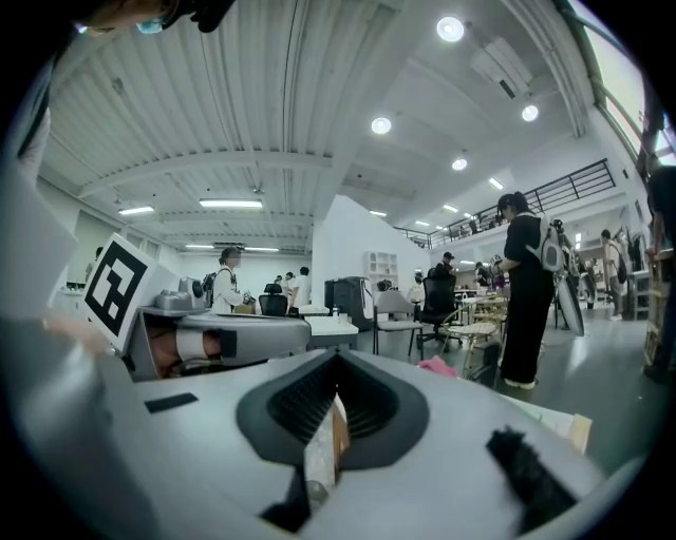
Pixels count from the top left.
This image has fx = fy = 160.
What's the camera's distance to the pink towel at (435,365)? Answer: 0.46 m
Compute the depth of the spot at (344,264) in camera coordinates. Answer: 3.83 m
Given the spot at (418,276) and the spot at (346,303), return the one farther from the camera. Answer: the spot at (418,276)
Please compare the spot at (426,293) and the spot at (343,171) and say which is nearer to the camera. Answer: the spot at (343,171)
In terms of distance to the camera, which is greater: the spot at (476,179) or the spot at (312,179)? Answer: the spot at (476,179)
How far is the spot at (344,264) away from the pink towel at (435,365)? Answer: 3.42 m
